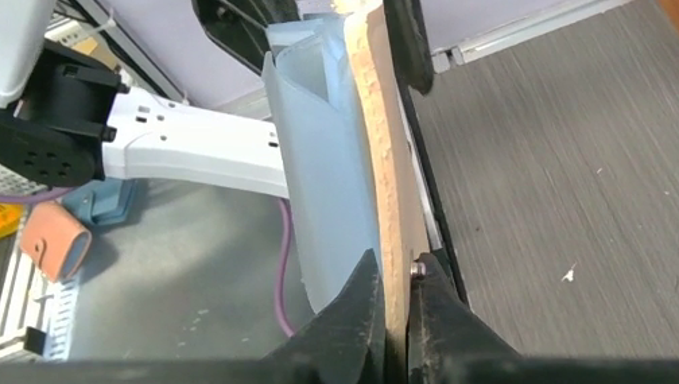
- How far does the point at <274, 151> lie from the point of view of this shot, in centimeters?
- 49.8 cm
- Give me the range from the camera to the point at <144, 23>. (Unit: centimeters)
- 74.8 cm
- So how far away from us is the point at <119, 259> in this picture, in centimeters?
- 78.4 cm
